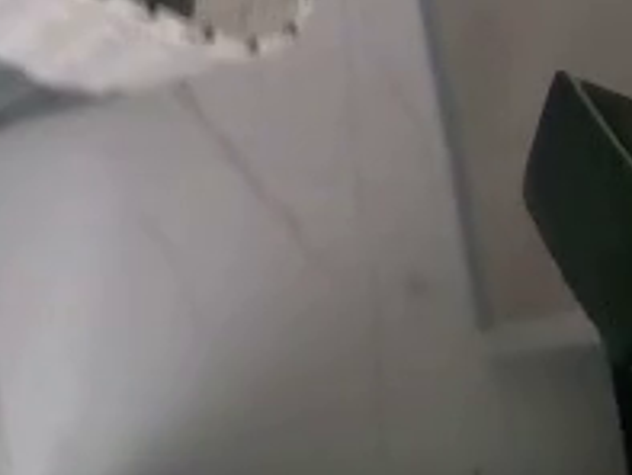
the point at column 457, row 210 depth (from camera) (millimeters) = 1347
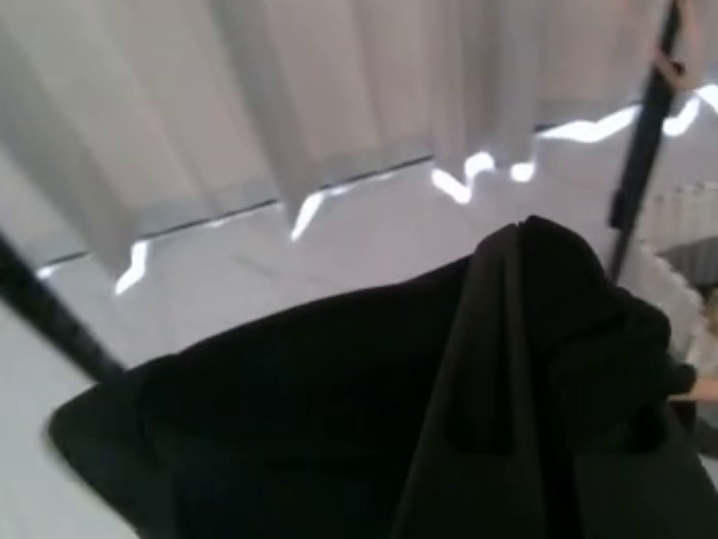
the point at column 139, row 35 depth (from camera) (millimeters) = 1212
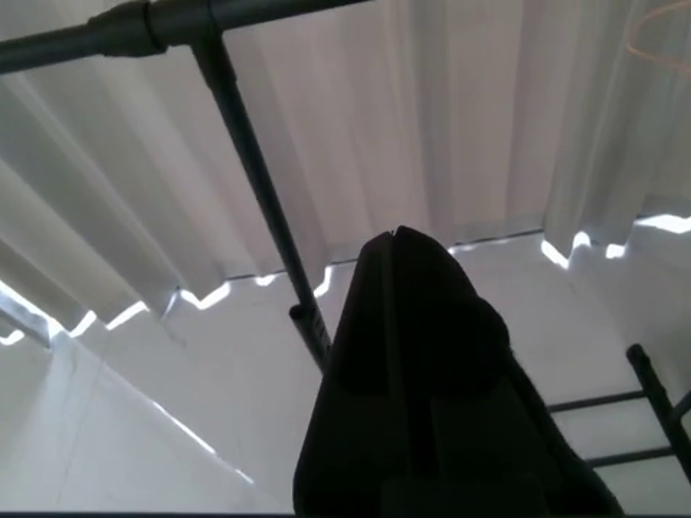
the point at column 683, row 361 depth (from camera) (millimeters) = 1194
